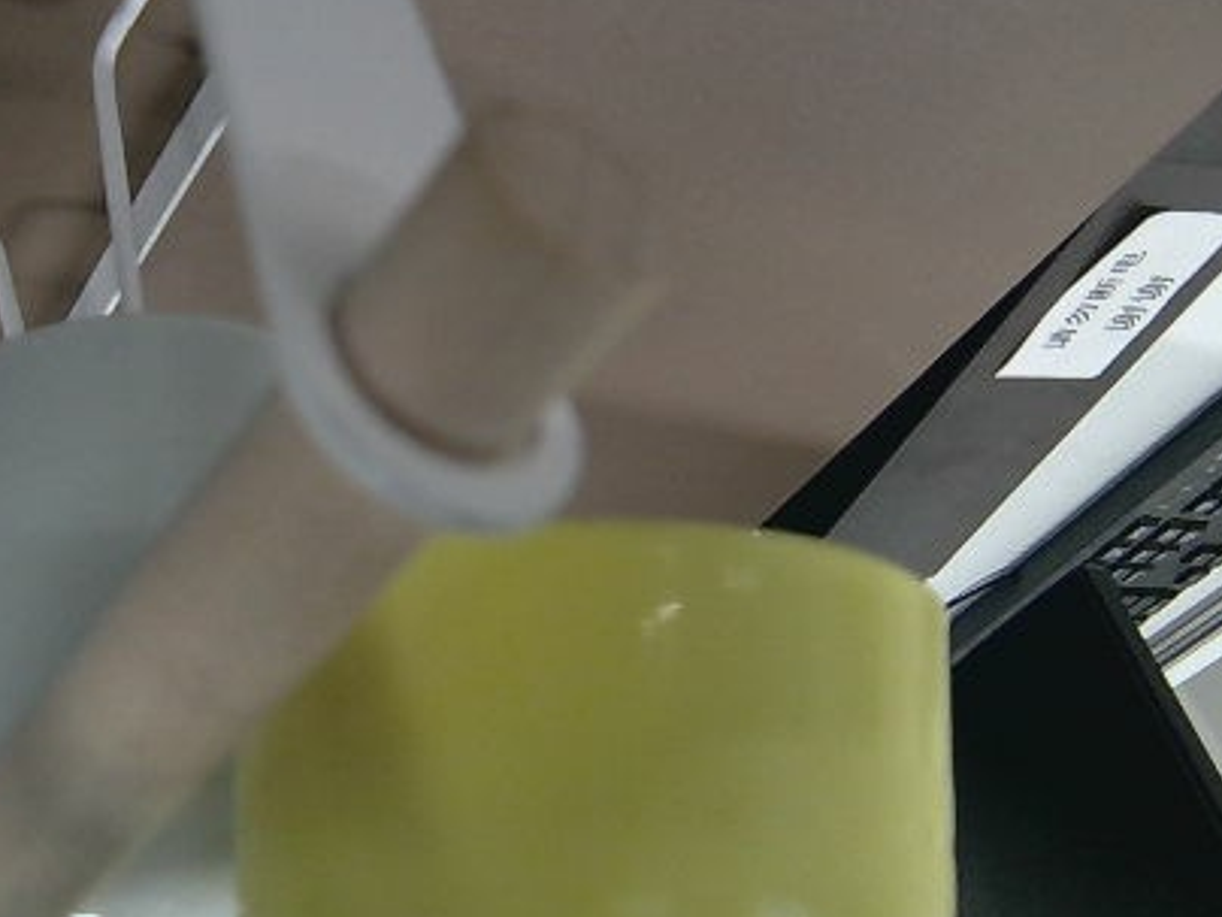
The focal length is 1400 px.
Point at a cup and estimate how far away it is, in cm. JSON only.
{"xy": [600, 824], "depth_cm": 10.8}
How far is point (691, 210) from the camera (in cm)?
33.2
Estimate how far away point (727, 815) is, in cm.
11.0
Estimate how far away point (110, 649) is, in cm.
9.4
